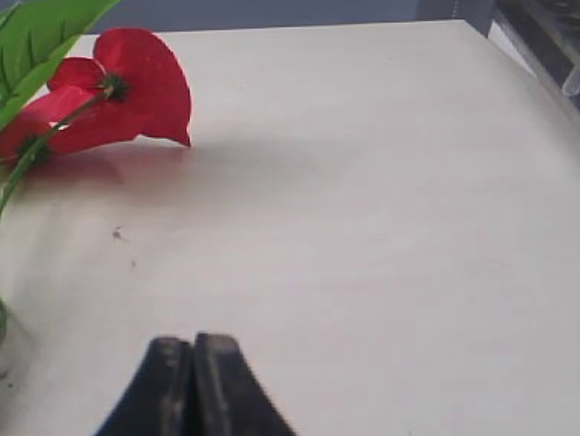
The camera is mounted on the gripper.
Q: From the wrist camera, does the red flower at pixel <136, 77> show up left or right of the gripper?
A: Left.
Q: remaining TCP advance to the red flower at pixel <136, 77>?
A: Approx. 14.5 inches.
